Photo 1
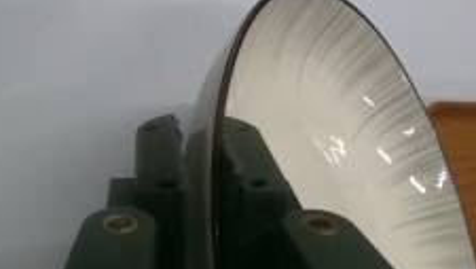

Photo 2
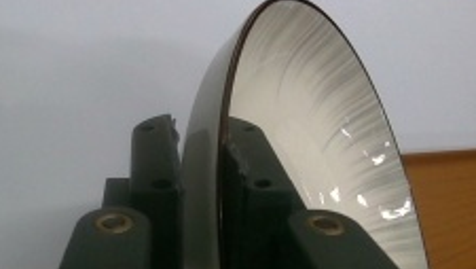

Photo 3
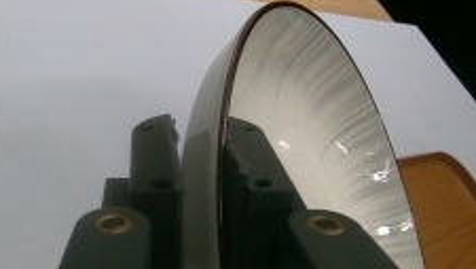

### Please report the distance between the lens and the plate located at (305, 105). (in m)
0.21 m

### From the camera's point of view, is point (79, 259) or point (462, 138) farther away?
Point (462, 138)

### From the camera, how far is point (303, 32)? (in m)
0.20 m

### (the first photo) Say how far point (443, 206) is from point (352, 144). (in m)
0.05 m

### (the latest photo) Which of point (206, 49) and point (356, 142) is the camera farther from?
Point (206, 49)

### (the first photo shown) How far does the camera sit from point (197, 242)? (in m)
0.09 m

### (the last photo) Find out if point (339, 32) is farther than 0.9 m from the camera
No

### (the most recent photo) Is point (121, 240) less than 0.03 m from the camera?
No

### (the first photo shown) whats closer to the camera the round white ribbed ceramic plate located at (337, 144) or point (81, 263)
Point (81, 263)

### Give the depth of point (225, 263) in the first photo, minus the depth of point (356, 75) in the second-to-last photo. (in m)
-0.13 m

